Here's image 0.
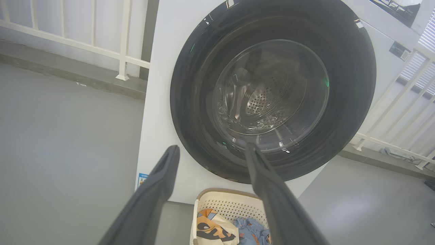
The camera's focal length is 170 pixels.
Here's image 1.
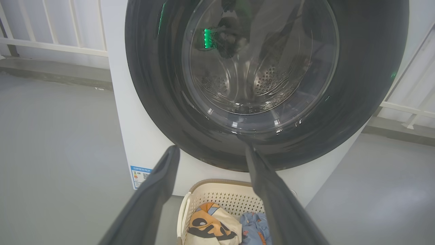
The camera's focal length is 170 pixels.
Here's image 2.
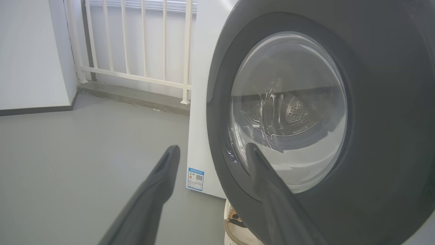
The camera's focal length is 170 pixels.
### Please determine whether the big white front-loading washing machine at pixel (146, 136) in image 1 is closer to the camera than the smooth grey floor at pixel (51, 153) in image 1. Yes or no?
Yes.

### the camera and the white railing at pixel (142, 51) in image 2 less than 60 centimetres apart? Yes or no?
No.

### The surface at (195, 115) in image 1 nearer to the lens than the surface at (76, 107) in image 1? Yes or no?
Yes.

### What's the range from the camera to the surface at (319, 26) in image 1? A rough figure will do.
29 centimetres.

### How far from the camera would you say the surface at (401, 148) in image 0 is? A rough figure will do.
176 centimetres.

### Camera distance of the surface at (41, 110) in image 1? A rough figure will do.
89 centimetres.

